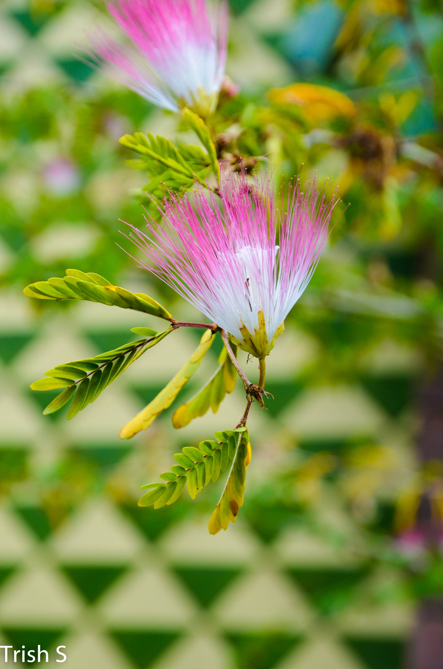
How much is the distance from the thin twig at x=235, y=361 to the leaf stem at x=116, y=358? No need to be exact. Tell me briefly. Straight line: 0.04 metres.
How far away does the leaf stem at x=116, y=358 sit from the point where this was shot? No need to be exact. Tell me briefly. Looks like 0.22 metres.
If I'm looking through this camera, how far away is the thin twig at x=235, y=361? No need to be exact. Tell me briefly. Roughly 0.21 metres.
